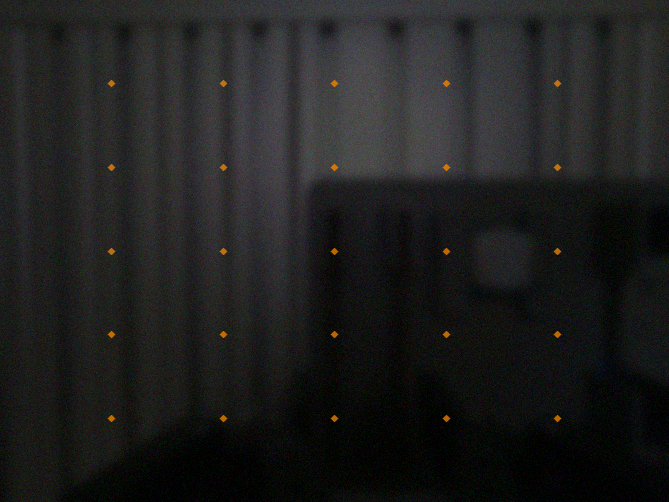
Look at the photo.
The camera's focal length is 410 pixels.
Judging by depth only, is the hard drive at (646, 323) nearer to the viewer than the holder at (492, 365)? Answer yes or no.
yes
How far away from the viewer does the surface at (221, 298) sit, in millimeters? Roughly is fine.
approximately 241 mm
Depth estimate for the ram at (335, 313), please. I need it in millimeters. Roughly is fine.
approximately 233 mm
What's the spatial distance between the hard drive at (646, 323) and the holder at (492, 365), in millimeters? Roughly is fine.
approximately 77 mm
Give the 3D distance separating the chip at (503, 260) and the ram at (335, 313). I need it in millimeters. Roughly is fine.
approximately 95 mm
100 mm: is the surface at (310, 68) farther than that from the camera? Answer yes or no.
yes
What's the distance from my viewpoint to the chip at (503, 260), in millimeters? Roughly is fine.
approximately 219 mm
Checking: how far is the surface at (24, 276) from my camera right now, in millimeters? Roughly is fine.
approximately 243 mm
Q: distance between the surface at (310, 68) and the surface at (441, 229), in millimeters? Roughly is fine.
approximately 118 mm
